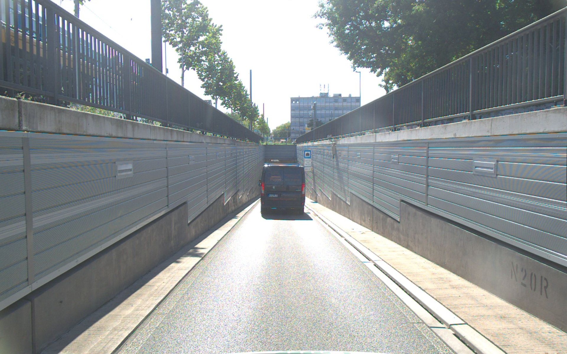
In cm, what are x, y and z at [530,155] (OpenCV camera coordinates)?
(274, -20, 538)

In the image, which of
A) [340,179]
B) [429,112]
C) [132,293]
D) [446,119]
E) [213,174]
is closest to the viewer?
[132,293]

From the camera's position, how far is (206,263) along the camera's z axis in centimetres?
863

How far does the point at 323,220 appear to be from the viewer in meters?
18.9

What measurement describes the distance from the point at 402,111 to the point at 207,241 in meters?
5.62

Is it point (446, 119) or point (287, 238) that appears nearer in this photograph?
point (446, 119)

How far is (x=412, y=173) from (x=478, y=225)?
3.35 metres

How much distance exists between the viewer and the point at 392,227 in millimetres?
11842

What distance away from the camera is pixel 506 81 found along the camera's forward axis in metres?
6.42

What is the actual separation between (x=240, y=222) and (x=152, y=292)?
11116mm

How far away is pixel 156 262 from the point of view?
25.9 feet

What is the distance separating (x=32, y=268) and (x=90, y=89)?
2.49m

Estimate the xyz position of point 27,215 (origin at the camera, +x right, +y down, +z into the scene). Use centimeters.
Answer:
(-208, 31, 379)

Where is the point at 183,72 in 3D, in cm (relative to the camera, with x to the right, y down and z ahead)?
(-406, -376, 1856)

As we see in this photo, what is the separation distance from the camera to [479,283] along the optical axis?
6.73 m

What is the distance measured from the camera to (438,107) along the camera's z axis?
29.8ft

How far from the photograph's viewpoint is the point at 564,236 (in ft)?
15.6

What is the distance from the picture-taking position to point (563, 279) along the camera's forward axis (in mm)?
4770

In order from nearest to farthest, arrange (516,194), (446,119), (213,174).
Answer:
1. (516,194)
2. (446,119)
3. (213,174)

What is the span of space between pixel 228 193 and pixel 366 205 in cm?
685

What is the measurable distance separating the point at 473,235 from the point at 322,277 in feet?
7.82

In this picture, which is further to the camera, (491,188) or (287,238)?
(287,238)

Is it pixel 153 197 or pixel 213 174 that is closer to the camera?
pixel 153 197
